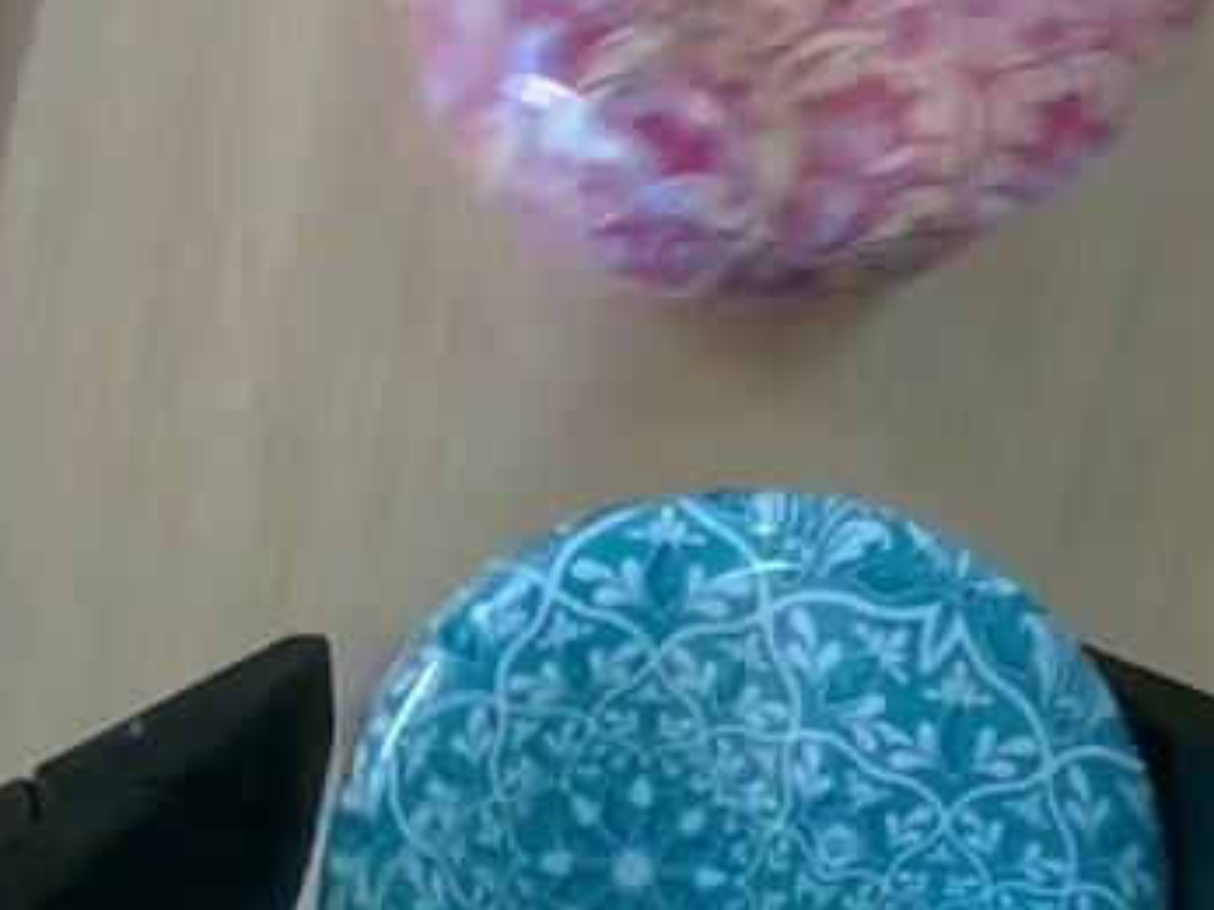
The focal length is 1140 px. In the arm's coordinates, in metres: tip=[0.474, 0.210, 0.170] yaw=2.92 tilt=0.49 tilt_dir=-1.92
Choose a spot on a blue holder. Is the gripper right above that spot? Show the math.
Blue holder: pixel (736, 824)
Going straight down, the gripper lands at: (690, 715)
Offset right in the picture ≈ -0.002 m
Offset up in the picture ≈ -0.007 m
Picture right, in the arm's axes = (cos(yaw), sin(yaw)) = (cos(2.92), sin(2.92)) = (-0.976, 0.220)
Picture up, in the arm's axes = (-sin(yaw), cos(yaw)) = (-0.220, -0.976)
Move = offset right · picture right + offset up · picture up = -0.002 · (-0.976, 0.220) + (-0.007) · (-0.220, -0.976) = (0.003, 0.006) m
New position = tip + move = (0.474, 0.210) + (0.003, 0.006) = (0.477, 0.216) m
Distance to move = √(0.003² + 0.006²) = 0.007 m
Lined up (within 0.02 m)? 0.007 < 0.02, so yes
